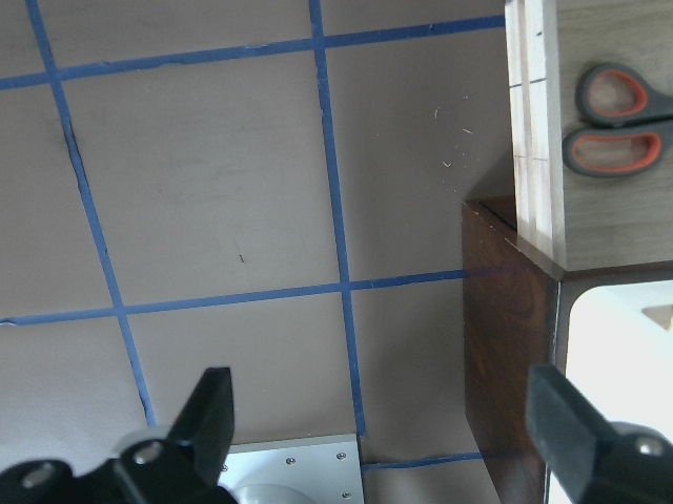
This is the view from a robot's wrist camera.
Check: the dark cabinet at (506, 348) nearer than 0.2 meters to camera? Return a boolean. False
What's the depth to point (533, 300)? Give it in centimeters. 32.5 centimeters
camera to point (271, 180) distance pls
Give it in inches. 18.4 inches
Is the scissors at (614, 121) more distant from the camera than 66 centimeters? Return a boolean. False
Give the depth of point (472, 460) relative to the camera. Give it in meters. 0.586 meters
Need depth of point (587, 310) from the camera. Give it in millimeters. 281 millimeters
